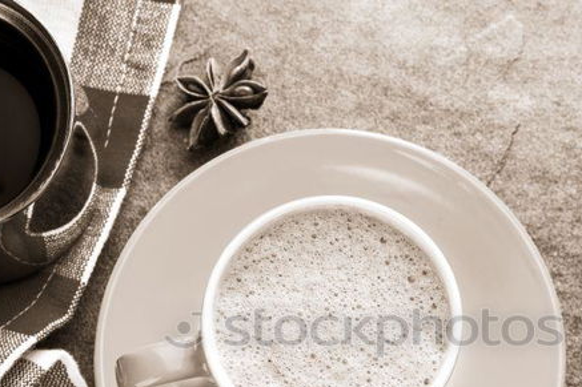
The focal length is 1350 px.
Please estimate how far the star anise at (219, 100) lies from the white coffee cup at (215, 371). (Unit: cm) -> About 12.7 cm
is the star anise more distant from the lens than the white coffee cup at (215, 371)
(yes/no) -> Yes
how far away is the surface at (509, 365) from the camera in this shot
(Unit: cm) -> About 44.2 cm
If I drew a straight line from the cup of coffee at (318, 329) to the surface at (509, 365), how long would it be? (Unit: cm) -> About 6.9 cm
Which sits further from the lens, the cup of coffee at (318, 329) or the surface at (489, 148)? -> The surface at (489, 148)
